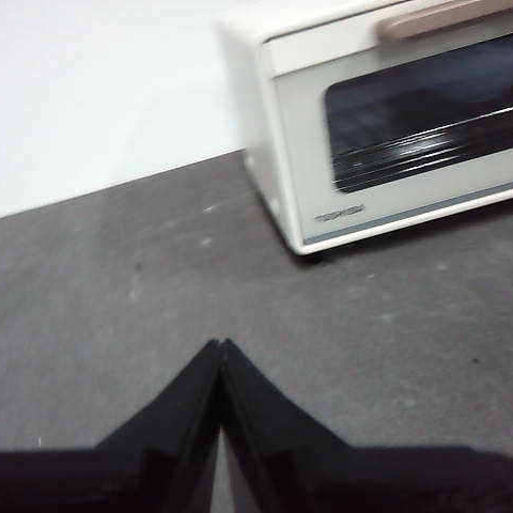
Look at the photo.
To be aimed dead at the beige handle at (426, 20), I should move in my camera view up.
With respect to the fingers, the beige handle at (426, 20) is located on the right.
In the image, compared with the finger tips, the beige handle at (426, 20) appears higher.
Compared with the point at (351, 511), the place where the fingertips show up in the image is higher.
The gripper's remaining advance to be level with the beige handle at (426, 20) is 9.2 inches.
